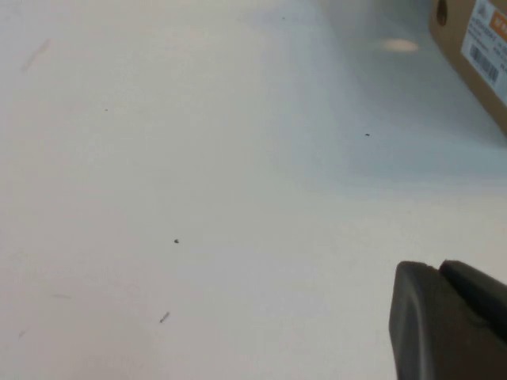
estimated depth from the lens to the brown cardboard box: 15.9 inches
